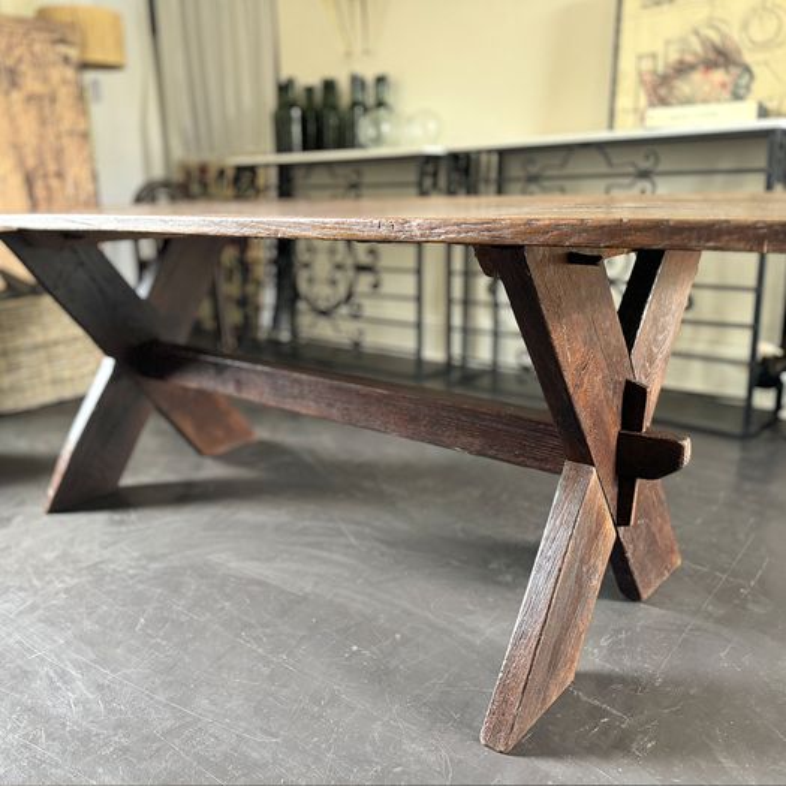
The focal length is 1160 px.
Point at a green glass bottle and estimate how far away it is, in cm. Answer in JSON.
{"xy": [354, 111], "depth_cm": 413.1}
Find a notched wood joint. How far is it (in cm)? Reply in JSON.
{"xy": [650, 454], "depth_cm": 196.7}
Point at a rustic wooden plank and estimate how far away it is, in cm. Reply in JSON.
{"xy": [367, 403], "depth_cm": 232.5}
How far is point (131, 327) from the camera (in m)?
2.766
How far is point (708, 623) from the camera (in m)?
2.144
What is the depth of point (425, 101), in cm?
412.1
